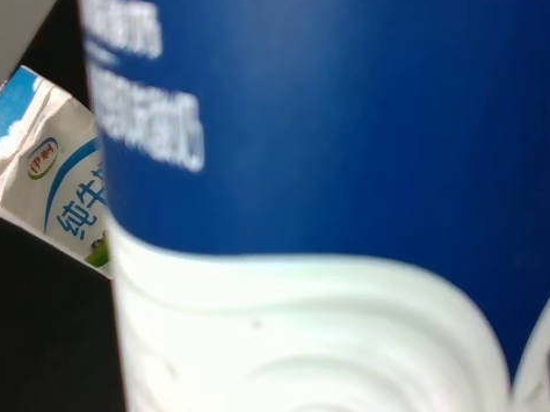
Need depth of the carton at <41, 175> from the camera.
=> Around 35.5 centimeters
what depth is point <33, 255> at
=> Around 45.1 centimeters
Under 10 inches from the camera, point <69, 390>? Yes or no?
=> No
